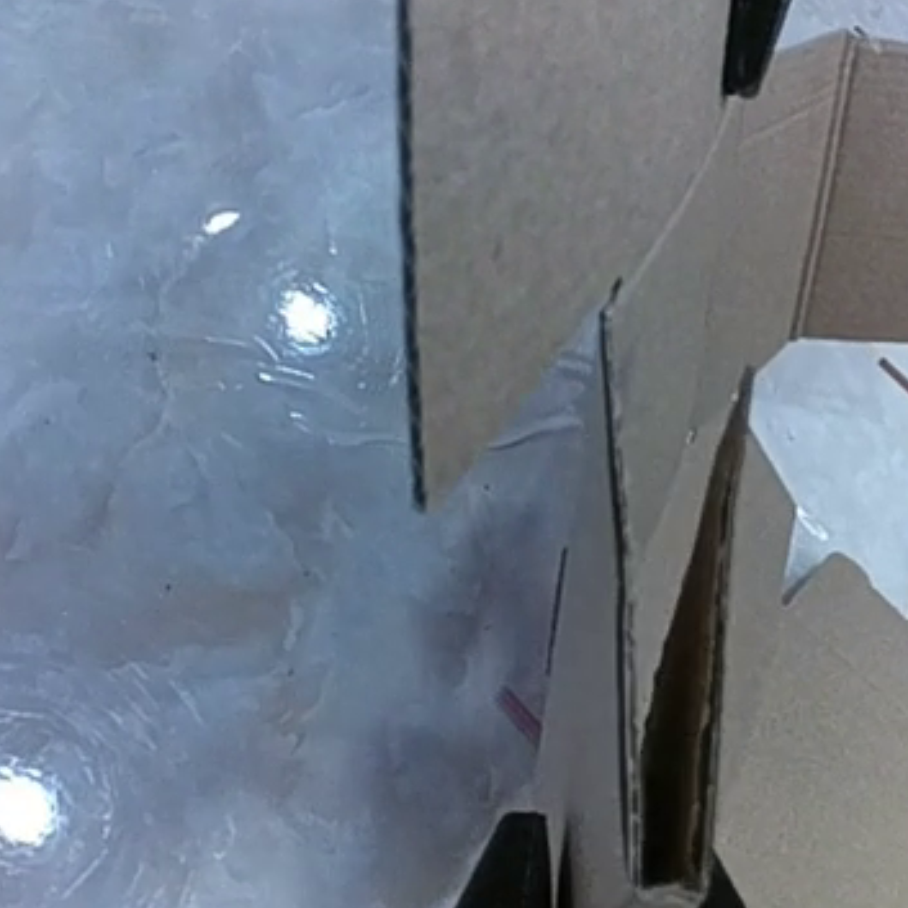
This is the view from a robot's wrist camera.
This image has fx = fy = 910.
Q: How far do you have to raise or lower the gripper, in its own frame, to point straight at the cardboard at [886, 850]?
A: down by 0.154 m
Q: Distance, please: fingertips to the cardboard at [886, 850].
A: 0.208 m
